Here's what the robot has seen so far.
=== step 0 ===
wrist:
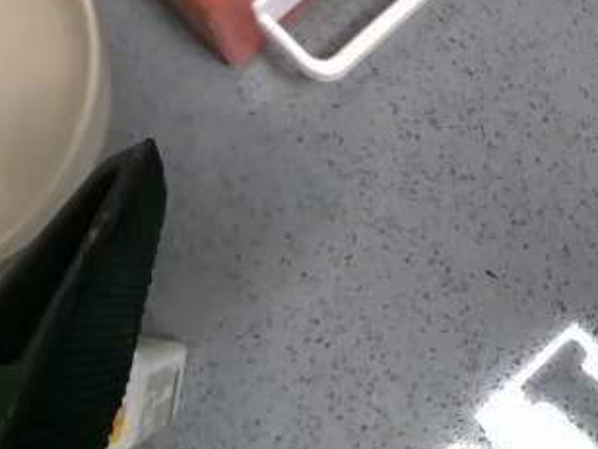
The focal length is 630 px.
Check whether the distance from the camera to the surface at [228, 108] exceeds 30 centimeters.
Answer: Yes.
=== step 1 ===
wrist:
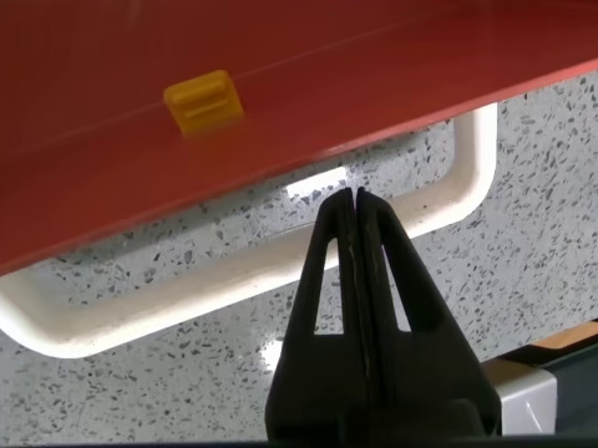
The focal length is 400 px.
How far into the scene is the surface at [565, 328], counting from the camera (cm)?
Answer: About 23.8 centimeters.
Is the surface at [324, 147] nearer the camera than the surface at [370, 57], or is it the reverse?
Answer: The surface at [324, 147].
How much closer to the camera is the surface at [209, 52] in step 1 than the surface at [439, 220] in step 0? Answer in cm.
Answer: 22.8 centimeters.
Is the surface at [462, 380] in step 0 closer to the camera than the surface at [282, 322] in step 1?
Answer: No.
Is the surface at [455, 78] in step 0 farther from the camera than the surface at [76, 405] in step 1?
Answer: Yes.
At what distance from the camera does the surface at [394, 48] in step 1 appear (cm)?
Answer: About 11.3 centimeters.
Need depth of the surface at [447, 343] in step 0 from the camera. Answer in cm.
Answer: About 34.3 centimeters.
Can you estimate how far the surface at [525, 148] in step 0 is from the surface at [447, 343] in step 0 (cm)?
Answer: About 11.9 centimeters.
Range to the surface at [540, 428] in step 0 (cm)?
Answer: About 33.5 centimeters.
